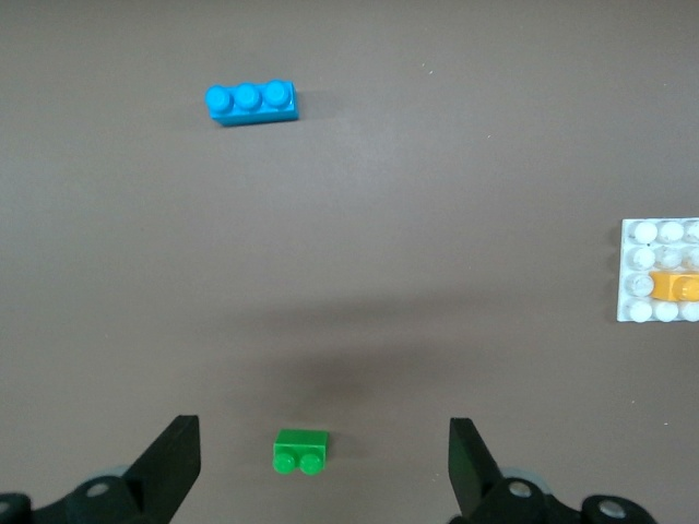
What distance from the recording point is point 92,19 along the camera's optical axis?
0.487 metres

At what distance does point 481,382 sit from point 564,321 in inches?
5.08

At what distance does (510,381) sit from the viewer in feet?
1.766

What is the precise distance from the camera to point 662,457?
55.1 cm

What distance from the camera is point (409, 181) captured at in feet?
1.667

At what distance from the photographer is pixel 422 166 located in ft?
1.658

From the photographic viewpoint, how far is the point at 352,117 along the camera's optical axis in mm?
499

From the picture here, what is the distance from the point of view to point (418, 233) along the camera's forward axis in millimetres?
515

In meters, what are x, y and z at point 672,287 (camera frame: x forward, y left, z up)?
(0.487, -0.371, -0.024)

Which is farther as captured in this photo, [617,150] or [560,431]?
[560,431]

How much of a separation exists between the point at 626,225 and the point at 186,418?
0.540m

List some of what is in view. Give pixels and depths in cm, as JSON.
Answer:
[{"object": "block", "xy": [675, 287], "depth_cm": 48.7}, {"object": "green brick", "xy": [300, 451], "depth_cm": 50.7}]

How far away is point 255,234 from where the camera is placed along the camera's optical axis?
0.518 meters

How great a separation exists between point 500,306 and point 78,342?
53.8cm

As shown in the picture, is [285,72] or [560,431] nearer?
[285,72]

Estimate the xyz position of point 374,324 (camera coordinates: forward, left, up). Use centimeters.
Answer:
(53.0, -2.6, -7.2)

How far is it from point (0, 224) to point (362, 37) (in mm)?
495
